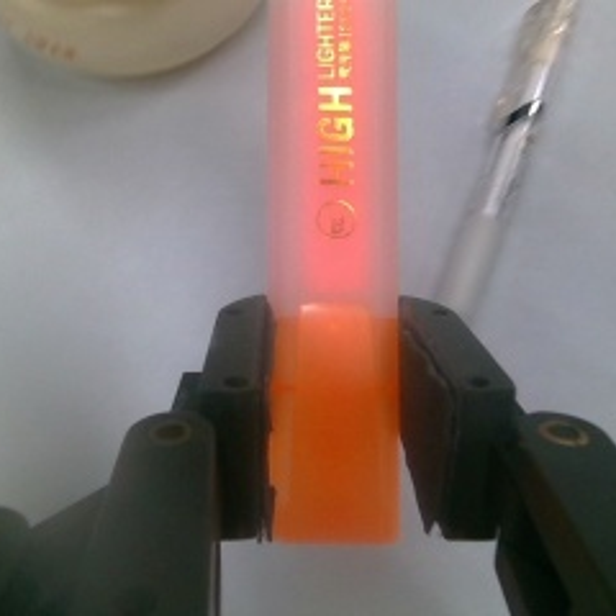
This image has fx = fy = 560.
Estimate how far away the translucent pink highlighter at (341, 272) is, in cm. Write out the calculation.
Physical size ≈ 1.9 cm
Edges: (270, 272), (396, 272)
Apparent size = 396 - 270 = 126 px
Depth = focal length * physical size / apparent size = 560 * 1.9 / 126 = 8.4 cm
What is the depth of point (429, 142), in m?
0.178
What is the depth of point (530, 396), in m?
0.155
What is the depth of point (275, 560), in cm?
14.6
